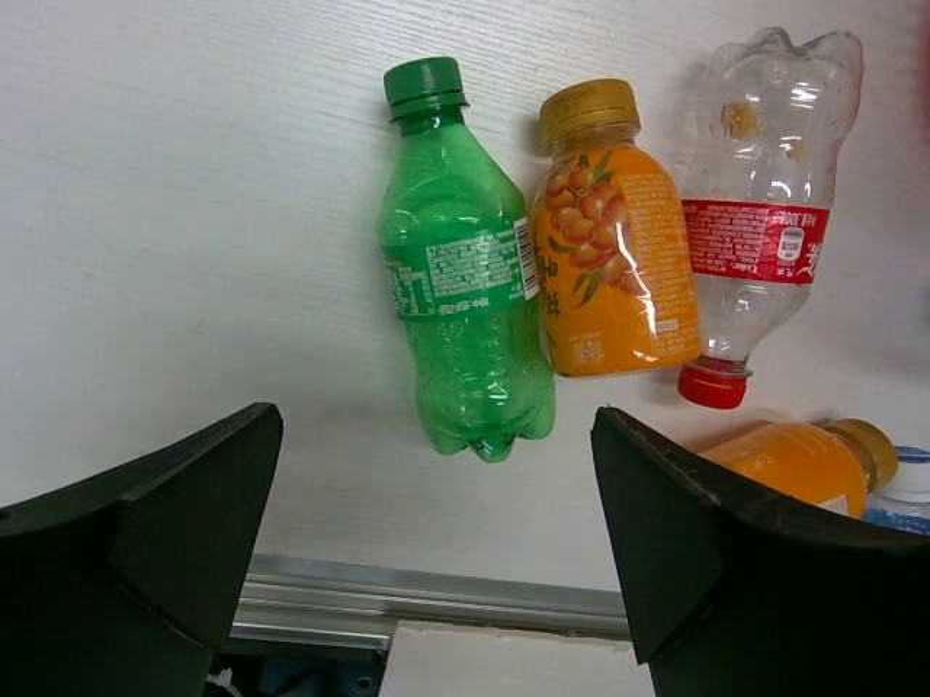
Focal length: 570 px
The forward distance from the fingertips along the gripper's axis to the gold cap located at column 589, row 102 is 13.3 centimeters.
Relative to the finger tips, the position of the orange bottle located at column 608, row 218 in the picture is higher.
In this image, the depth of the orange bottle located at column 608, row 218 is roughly 21.1 centimeters.
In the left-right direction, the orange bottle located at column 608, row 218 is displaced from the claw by 6.2 centimeters to the right.
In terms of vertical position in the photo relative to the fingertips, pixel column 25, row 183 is further up.
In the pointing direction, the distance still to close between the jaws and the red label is 10.0 centimeters.
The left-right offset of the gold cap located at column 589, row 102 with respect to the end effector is 5.7 centimeters to the right.
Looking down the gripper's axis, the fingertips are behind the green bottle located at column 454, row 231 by 8.4 centimeters.
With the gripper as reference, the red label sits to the right.
